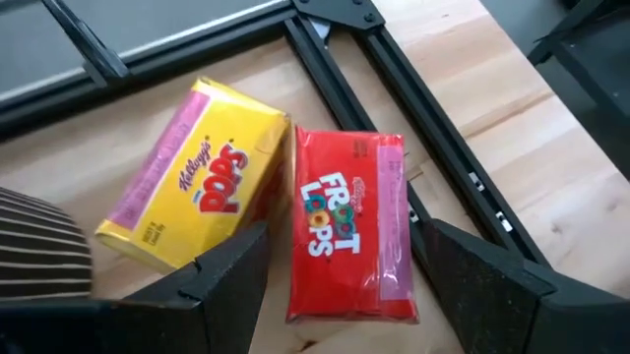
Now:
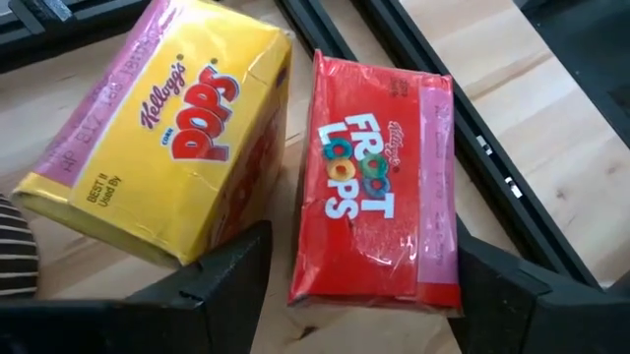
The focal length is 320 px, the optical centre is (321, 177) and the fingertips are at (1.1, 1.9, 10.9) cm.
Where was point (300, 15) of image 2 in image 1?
[313, 66]
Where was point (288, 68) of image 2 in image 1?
[288, 136]
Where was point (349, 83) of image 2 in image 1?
[321, 149]
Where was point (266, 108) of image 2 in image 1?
[269, 171]
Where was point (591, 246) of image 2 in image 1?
[588, 277]
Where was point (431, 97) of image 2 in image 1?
[386, 154]
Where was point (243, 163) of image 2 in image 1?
[252, 208]
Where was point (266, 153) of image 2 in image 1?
[274, 193]
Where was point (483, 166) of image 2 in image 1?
[475, 202]
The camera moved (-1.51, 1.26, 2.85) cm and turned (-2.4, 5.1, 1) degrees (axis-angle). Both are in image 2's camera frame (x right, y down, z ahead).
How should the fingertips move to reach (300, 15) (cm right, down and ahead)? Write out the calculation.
Same point in image 1: (313, 66)
Lens distortion: small
With the camera's turn undone = (313, 66) rotated by (2.4, -5.1, -1) degrees = (282, 50)
Parallax in y = 50 - 15 = 35 px
Pixels from centre = 50 - 177 = -127 px
Depth = (focal length * move down - pixels from centre * move ahead) / parallax = (320 * 1.26 - (-127) * 2.85) / 35 = (403.2 - (-361.95)) / 35 = 765.15 / 35 = 21.9 cm
Right of the camera = (x - centre x) * depth / focal length = (300 - 321) * 21.9 / 320 = -1.4 cm
Down from the camera = (y - centre y) * depth / focal length = (15 - 177) * 21.9 / 320 = -11.1 cm
From the fingertips = (right, down, depth) - fingertips = (-1.4, -11.1, 21.9) - (1.1, 1.9, 10.9) = (-2.5, -13.0, 11.0) cm
Would the fingertips close on that exact spot? no
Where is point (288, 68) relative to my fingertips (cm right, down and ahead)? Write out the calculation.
Same point in image 1: (288, 136)
Lens distortion: small
With the camera's turn undone = (288, 136) rotated by (2.4, -5.1, -1) degrees = (258, 122)
Parallax in y = 122 - 68 = 54 px
Pixels from centre = 122 - 177 = -55 px
Depth = (focal length * move down - pixels from centre * move ahead) / parallax = (320 * 1.26 - (-55) * 2.85) / 54 = (403.2 - (-156.75)) / 54 = 559.95 / 54 = 10.4 cm
Right of the camera = (x - centre x) * depth / focal length = (288 - 321) * 10.4 / 320 = -1.1 cm
Down from the camera = (y - centre y) * depth / focal length = (68 - 177) * 10.4 / 320 = -3.5 cm
From the fingertips = (right, down, depth) - fingertips = (-1.1, -3.5, 10.4) - (1.1, 1.9, 10.9) = (-2.2, -5.4, -0.5) cm
Would the fingertips close on that exact spot? no
